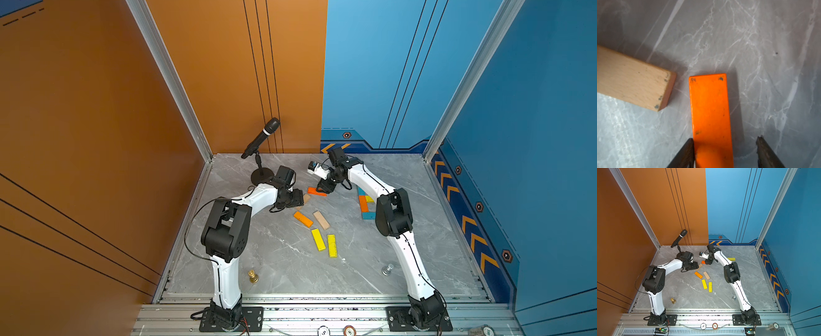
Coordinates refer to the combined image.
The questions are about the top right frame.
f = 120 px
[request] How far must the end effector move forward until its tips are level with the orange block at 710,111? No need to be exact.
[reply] Roughly 1 cm.
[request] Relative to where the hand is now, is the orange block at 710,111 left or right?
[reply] Left, as far as I can tell.
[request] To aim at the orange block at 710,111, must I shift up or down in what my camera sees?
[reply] I'd say up.
